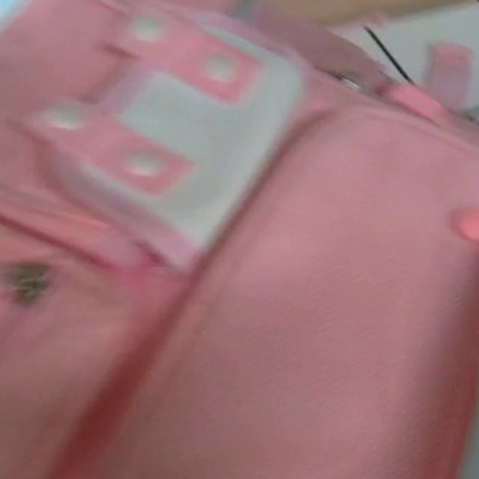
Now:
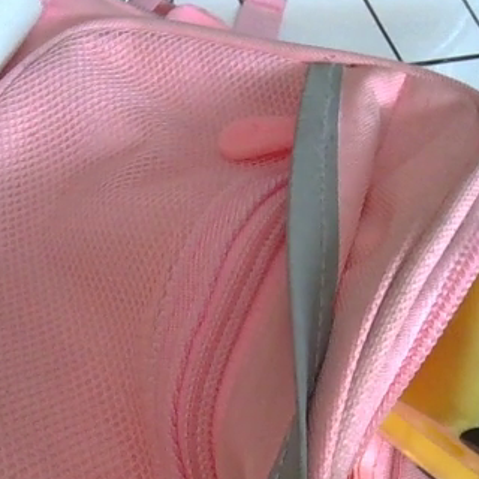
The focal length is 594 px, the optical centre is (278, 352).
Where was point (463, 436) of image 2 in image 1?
moved
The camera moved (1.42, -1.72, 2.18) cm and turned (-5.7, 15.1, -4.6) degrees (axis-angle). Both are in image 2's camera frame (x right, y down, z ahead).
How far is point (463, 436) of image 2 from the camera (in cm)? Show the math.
Same point in image 1: it moved, so can't triangulate
Depth by eye ≈ 9.3 cm
